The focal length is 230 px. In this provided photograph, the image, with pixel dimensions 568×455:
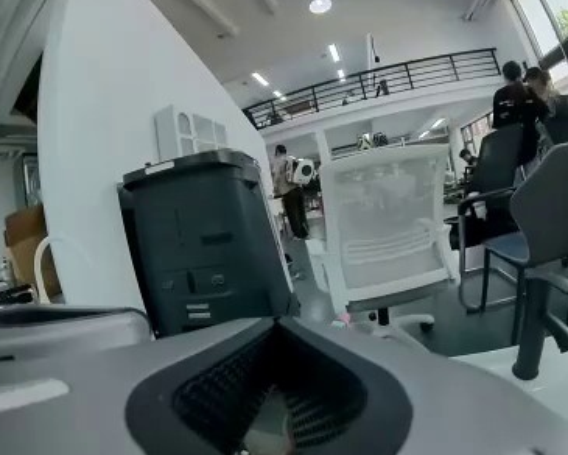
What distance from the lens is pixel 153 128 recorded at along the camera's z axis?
6.256 ft

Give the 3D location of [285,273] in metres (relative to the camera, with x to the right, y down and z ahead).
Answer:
(0.008, 0.233, 1.186)

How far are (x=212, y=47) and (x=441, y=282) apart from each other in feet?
22.376

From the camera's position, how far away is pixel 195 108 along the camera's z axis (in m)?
2.581

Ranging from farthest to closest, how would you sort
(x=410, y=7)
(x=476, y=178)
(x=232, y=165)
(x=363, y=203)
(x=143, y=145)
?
(x=410, y=7) → (x=143, y=145) → (x=476, y=178) → (x=232, y=165) → (x=363, y=203)

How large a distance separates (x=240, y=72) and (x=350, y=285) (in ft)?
20.639

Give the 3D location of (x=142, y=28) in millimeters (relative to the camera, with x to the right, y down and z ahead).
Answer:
(-1553, -2132, 1782)

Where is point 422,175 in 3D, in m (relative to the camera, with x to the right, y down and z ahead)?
(0.449, -0.161, 0.686)

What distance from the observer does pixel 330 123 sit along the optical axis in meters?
5.099

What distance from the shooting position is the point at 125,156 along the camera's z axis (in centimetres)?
158.8

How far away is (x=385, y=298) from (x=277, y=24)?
631.6 cm

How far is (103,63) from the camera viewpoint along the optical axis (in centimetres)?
134.8

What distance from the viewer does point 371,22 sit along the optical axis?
4.035 m

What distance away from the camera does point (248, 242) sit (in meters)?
0.874

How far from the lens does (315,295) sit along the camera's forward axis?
201.2cm

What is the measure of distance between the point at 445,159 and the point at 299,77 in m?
6.087

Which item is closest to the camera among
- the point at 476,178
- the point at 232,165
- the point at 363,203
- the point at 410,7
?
the point at 363,203

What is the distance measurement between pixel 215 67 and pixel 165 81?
4.073 m

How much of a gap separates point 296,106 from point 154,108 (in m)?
4.562

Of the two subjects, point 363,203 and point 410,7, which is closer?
point 363,203

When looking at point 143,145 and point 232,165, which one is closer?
point 232,165

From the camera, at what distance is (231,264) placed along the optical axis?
85.1 cm

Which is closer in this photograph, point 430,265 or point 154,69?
point 430,265
